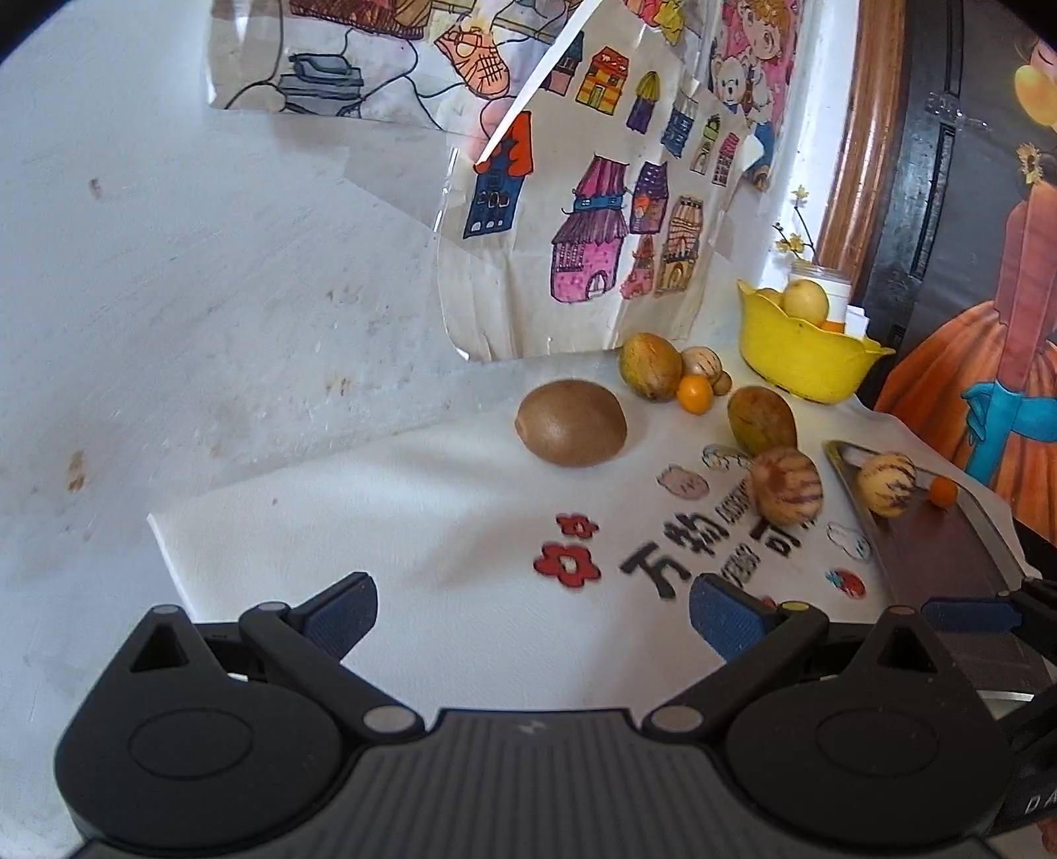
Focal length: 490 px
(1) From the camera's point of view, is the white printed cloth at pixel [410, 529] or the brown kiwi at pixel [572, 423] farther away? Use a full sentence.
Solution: Ranking the brown kiwi at pixel [572, 423] and the white printed cloth at pixel [410, 529] by depth, the farther comes out as the brown kiwi.
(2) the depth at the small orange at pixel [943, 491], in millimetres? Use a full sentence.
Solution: The estimated depth of the small orange at pixel [943, 491] from the camera is 346 millimetres.
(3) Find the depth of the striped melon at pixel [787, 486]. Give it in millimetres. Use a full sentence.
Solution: Looking through the camera, the striped melon at pixel [787, 486] is about 265 millimetres away.
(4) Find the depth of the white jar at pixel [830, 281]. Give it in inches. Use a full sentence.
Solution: Looking through the camera, the white jar at pixel [830, 281] is about 18.3 inches away.
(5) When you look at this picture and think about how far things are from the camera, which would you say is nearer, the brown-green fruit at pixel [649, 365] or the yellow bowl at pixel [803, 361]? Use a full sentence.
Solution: Between the yellow bowl at pixel [803, 361] and the brown-green fruit at pixel [649, 365], the nearer to the camera turns out to be the brown-green fruit.
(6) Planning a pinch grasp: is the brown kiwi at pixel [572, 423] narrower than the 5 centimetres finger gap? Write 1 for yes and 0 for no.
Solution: 0
